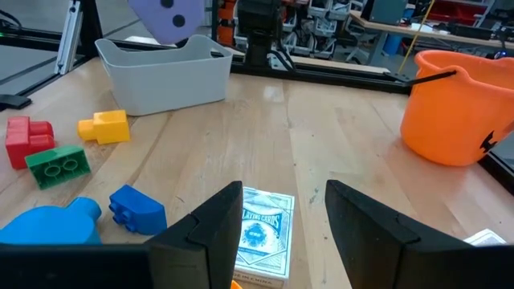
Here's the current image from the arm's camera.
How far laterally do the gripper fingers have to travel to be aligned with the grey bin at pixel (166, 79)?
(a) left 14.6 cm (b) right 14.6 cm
a
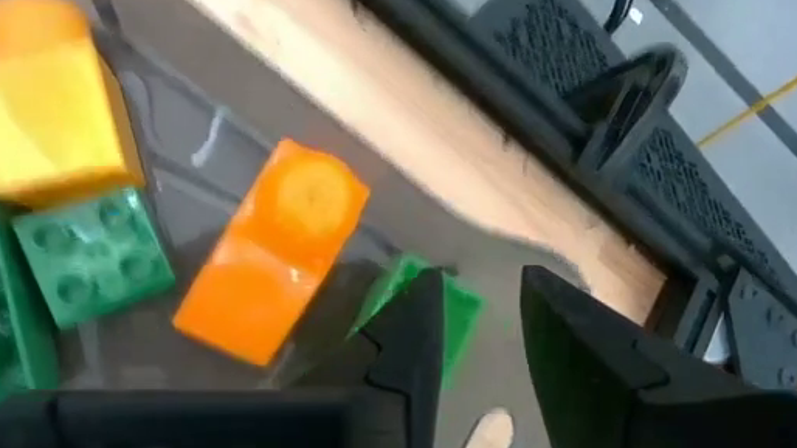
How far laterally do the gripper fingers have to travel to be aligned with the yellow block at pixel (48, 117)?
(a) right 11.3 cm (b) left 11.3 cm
b
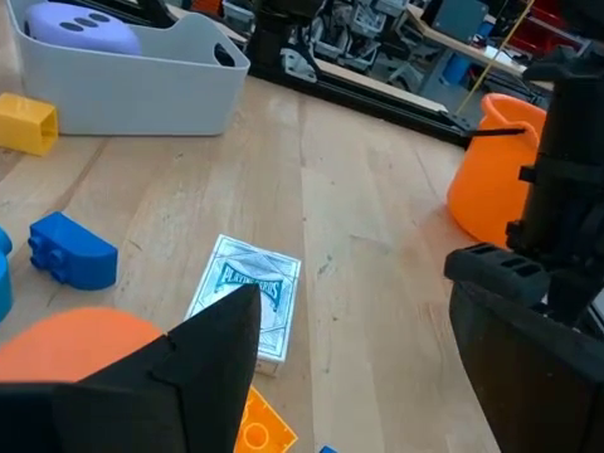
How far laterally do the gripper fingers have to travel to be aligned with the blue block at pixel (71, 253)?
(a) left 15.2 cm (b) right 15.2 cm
a
